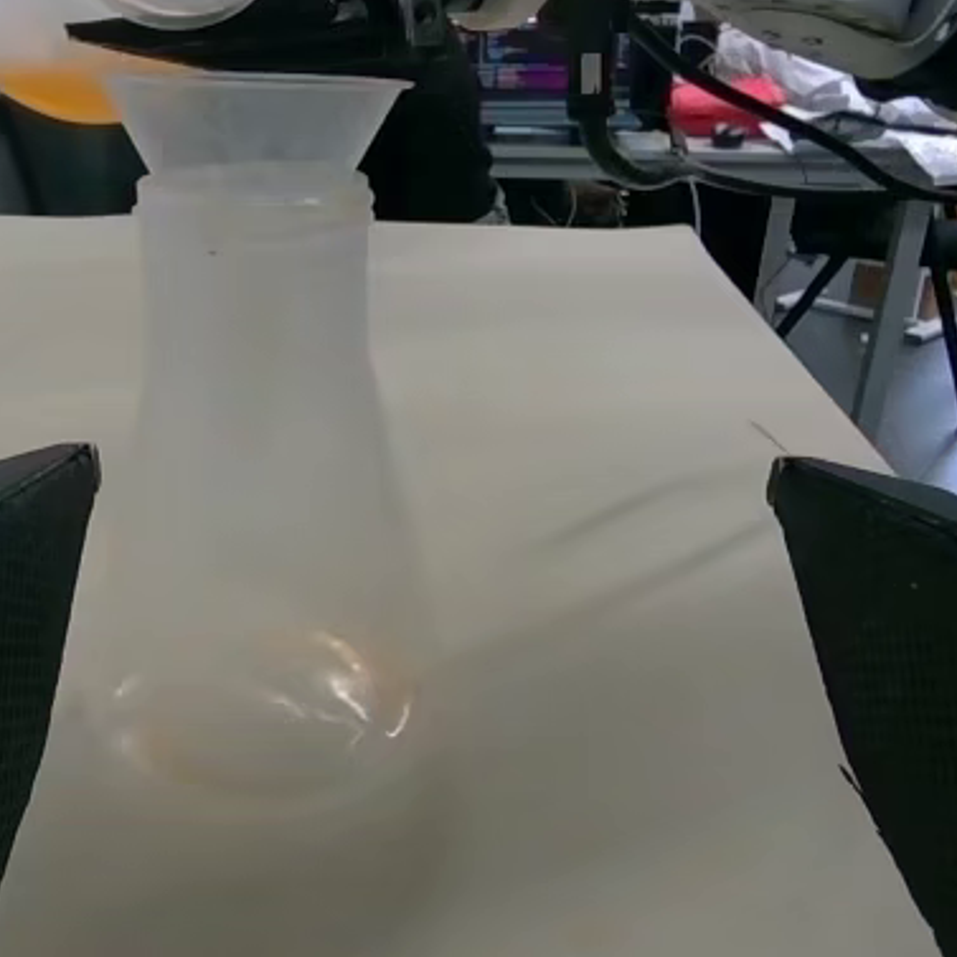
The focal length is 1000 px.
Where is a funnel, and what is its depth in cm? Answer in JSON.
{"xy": [194, 120], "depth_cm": 17.6}
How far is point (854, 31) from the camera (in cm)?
28.1
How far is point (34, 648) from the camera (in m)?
0.082
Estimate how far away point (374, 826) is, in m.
0.214
